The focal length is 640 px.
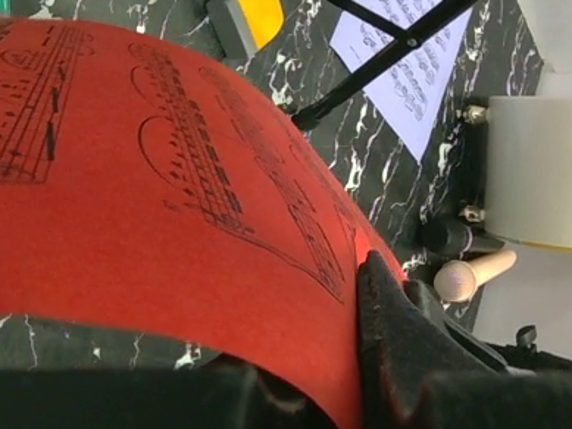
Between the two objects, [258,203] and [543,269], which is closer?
[258,203]

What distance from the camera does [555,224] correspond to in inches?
26.55

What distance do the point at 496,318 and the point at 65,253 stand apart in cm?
91.7

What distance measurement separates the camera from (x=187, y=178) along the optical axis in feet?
0.366

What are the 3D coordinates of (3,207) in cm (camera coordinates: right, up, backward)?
(-3.8, 0.1, -9.2)

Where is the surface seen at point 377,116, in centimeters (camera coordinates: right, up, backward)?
(9.0, 9.5, -61.1)

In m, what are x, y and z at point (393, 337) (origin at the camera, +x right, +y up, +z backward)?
(0.015, -0.017, -0.090)

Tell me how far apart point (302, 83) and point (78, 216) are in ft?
1.443

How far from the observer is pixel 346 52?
0.559 meters

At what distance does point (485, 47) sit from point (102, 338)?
0.612m

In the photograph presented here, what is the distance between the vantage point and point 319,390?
0.256 ft

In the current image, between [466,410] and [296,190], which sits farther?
[296,190]

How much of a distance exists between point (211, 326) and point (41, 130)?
0.053 metres

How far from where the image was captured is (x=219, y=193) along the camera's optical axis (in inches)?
4.35

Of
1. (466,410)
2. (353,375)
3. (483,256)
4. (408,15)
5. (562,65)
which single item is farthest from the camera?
(562,65)

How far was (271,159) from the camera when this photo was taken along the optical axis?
0.135m

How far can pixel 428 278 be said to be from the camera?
2.444 feet

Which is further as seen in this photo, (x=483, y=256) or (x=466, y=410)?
(x=483, y=256)

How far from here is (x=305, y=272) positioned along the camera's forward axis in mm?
102

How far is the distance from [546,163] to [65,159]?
0.658m

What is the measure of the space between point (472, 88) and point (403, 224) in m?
0.222

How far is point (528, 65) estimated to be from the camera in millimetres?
928

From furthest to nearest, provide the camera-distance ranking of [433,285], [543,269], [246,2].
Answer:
[543,269] > [433,285] > [246,2]
